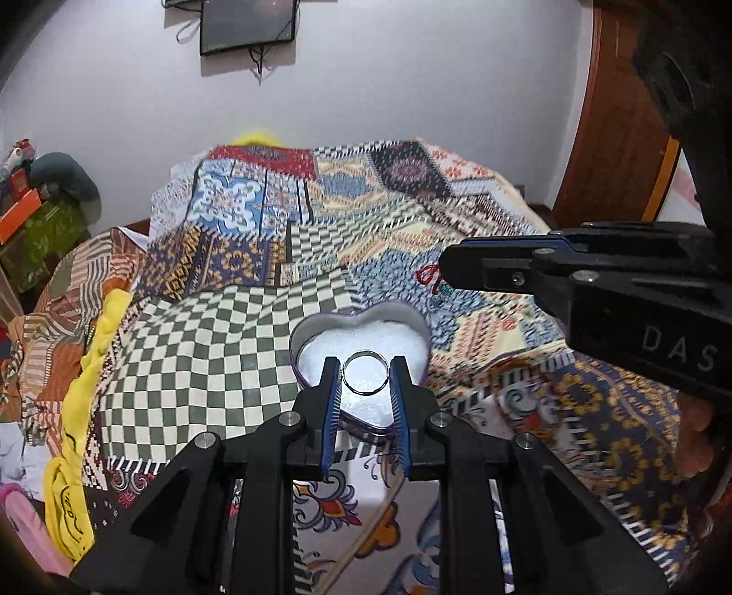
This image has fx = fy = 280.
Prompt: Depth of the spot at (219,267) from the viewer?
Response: 32 cm

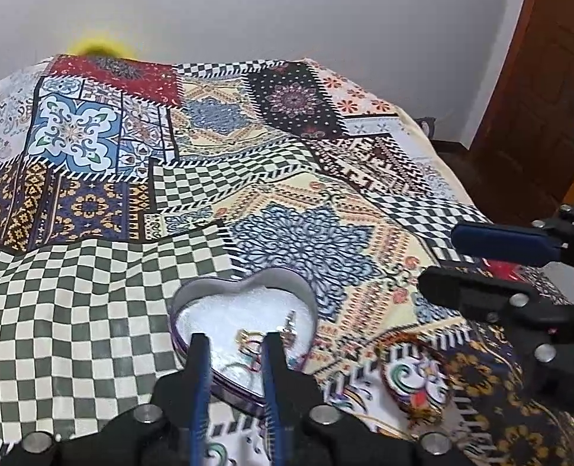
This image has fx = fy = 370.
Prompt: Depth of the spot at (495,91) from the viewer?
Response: 178 cm

